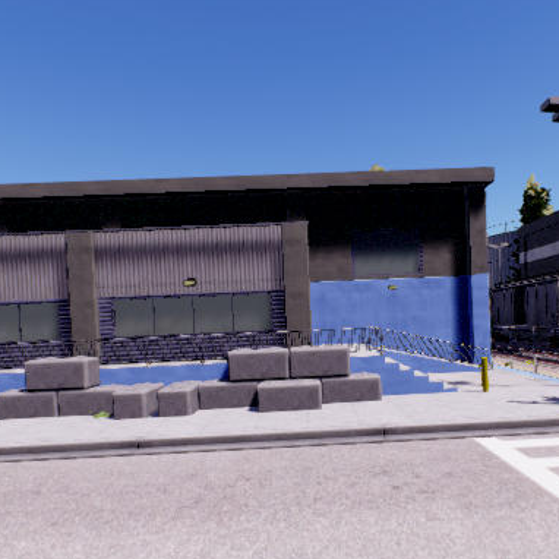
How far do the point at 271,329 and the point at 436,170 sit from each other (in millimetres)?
13930

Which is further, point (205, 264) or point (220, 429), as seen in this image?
point (205, 264)

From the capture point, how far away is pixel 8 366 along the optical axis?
55.3ft

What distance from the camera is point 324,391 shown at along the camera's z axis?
49.0 feet

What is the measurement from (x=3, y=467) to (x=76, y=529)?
4887 millimetres

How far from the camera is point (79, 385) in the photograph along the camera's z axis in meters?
15.4

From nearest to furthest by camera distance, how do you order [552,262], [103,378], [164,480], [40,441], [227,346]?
[164,480], [40,441], [103,378], [227,346], [552,262]

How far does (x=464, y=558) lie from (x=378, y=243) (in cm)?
2220

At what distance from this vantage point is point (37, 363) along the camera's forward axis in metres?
15.6

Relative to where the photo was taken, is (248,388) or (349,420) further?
(248,388)

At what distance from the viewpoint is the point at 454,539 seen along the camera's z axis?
561cm

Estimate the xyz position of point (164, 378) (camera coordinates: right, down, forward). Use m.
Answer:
(-3.90, 3.49, 16.29)

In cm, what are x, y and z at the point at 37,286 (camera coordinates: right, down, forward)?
(-901, 39, 1864)

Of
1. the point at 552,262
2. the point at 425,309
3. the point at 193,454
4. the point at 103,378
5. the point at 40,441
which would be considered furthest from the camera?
the point at 552,262

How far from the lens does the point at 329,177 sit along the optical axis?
25.8m

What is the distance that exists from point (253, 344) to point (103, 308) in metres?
5.84

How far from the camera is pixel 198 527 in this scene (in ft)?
21.8

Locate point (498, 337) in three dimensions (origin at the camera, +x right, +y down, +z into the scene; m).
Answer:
(18.68, 5.00, 37.97)

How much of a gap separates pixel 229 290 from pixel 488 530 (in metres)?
13.6

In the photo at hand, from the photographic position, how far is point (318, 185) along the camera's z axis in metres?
25.8

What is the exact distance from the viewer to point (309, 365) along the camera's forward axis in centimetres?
1503

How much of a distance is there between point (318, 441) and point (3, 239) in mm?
14727

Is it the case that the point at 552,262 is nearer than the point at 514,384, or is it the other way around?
the point at 514,384
